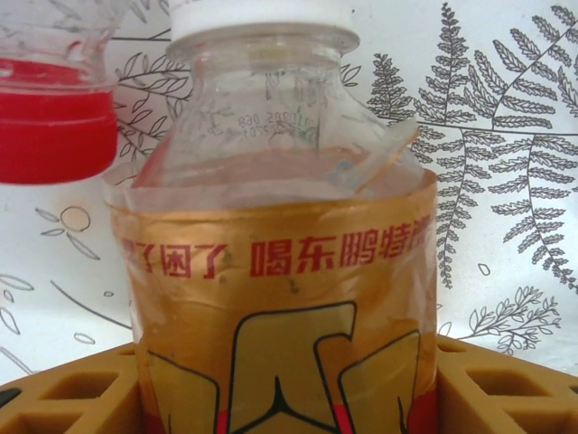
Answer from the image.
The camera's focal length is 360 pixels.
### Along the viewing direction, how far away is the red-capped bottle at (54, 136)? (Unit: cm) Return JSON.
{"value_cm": 6.5}

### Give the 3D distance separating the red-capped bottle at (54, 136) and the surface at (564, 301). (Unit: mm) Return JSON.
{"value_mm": 145}

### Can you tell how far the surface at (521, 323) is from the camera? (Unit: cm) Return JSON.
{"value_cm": 11.4}

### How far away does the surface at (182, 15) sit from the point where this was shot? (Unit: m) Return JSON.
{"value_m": 0.070}

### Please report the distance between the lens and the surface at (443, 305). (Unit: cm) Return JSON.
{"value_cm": 11.2}

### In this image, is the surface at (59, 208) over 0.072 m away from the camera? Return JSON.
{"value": true}

